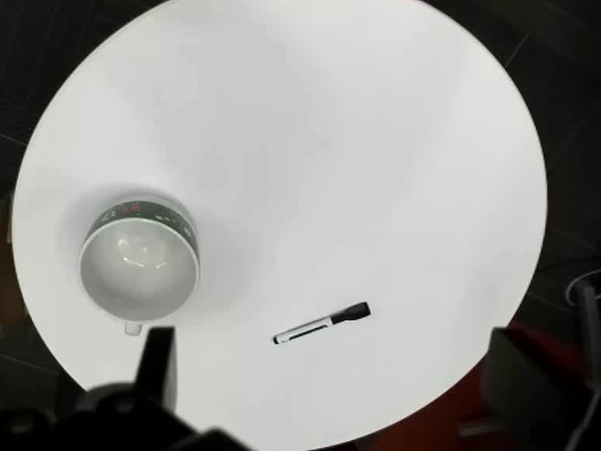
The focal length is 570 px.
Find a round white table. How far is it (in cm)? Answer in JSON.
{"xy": [326, 157], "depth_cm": 60.4}
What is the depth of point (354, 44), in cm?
54.8
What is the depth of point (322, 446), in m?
0.823
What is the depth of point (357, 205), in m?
0.633
